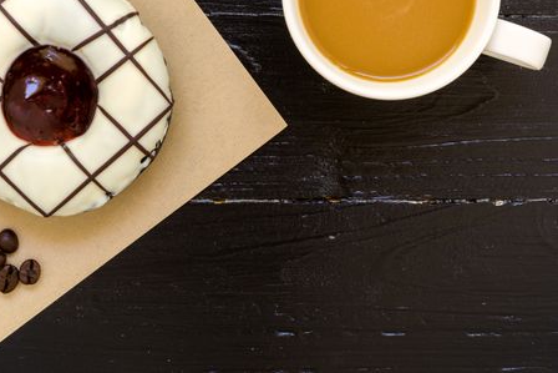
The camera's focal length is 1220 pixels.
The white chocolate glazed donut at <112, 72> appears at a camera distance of 454 millimetres.
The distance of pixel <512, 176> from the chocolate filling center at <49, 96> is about 185 millimetres.
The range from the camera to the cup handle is 420 millimetres.
